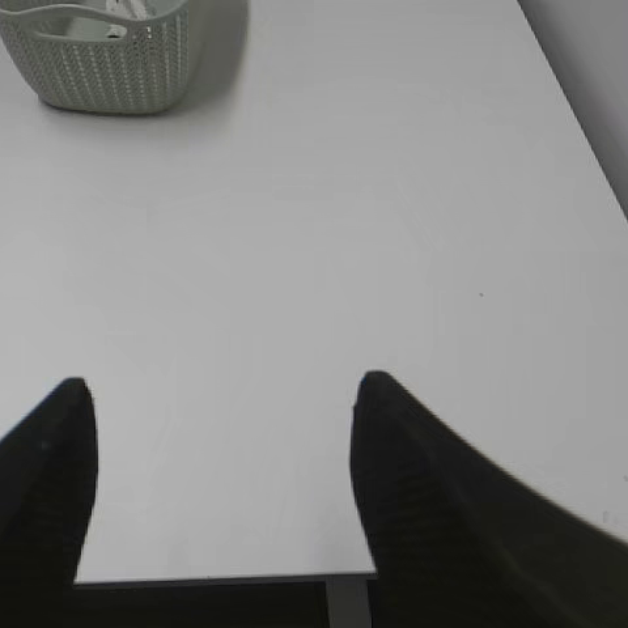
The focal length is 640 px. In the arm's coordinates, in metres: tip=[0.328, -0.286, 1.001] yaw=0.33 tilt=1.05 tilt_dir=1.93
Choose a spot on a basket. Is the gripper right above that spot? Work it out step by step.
Basket: at (80, 71)
Where the gripper would land: (245, 620)
Gap right in the picture: about -0.105 m
Gap up in the picture: about 0.345 m
Picture right, in the arm's axes = (cos(yaw), sin(yaw)) = (cos(0.33), sin(0.33)) = (0.946, 0.324)
Picture up, in the arm's axes = (-sin(yaw), cos(yaw)) = (-0.324, 0.946)
Move = gap right * picture right + gap up * picture up = -0.105 * (0.946, 0.324) + 0.345 * (-0.324, 0.946) = (-0.211, 0.292) m
Goal = tip + move = (0.328, -0.286) + (-0.211, 0.292) = (0.117, 0.006) m
Length of the move = sqrt((-0.211)^2 + 0.292^2) = 0.360 m
Lined up (within 0.02 m)? 0.360 >= 0.02, so no
